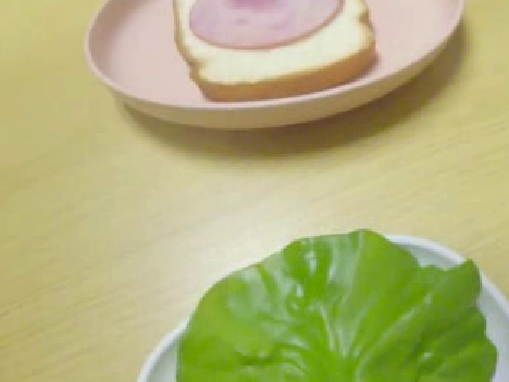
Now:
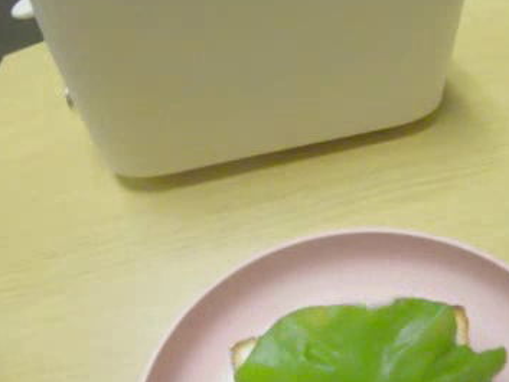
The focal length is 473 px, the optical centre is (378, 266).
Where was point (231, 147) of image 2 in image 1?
out of view
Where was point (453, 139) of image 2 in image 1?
out of view
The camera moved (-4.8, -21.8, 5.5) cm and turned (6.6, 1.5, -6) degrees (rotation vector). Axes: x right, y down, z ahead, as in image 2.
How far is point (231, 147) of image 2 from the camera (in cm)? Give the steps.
Match in image 1: out of view, so can't triangulate
Depth ~ 24.3 cm
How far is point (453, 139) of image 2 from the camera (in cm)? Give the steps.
Match in image 1: out of view, so can't triangulate
Depth ~ 28.7 cm
